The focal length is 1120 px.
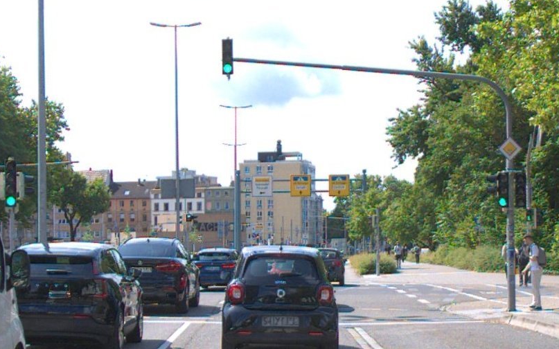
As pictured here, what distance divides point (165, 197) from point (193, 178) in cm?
171

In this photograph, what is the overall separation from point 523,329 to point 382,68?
391 inches

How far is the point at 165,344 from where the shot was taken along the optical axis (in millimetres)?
16993

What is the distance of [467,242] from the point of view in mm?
72662

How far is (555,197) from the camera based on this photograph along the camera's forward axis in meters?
60.5

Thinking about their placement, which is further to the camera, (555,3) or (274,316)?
(555,3)

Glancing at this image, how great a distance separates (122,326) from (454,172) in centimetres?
5577

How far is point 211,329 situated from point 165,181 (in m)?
37.5

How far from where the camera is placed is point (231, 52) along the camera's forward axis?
27.2 m

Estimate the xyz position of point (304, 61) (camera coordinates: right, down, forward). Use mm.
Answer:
(604, -2615, 27470)

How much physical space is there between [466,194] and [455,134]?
16.2 ft

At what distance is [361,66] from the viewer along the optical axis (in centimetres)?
2739

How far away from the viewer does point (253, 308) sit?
1496cm

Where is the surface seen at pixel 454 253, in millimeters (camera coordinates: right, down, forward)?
(11671, 5004, 74147)

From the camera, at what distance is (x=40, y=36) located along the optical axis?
30991 millimetres

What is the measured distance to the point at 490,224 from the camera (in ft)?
216

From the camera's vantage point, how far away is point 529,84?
2516 centimetres

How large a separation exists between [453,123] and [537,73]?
38.2 metres

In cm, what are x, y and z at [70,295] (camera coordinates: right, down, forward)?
(-270, 149, 1441)
